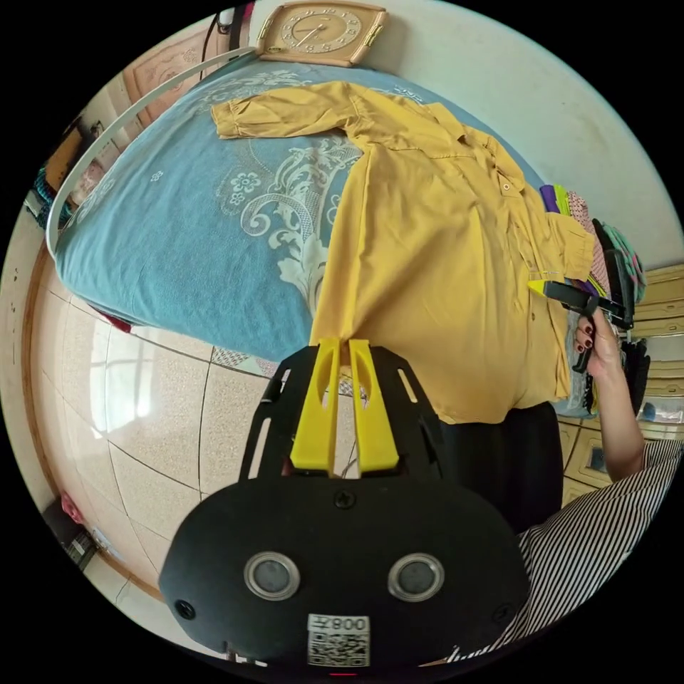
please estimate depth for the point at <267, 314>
20.7 centimeters
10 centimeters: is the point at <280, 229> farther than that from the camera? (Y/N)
Y
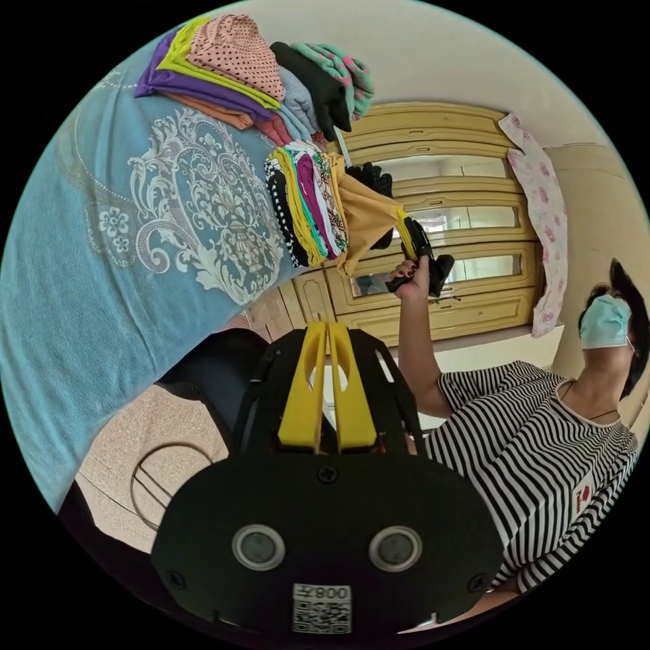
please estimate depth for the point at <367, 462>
5.0 centimeters
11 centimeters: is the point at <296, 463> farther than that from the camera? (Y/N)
N
